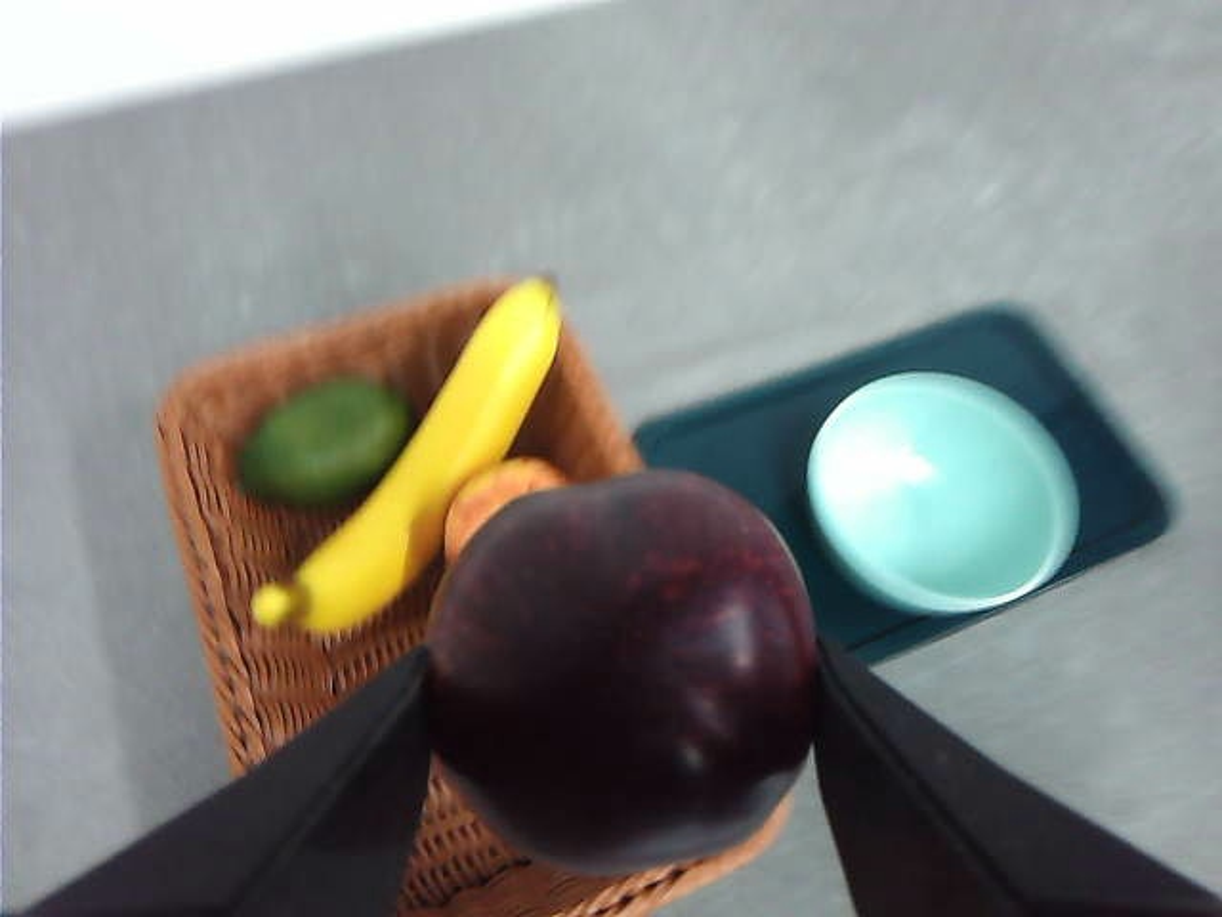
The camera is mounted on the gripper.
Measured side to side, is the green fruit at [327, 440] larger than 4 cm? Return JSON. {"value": true}
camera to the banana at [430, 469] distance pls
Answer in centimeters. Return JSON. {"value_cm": 39.2}
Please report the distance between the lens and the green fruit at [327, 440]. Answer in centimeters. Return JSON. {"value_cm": 39.3}
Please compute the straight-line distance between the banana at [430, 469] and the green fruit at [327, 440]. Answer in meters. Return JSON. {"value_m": 0.048}
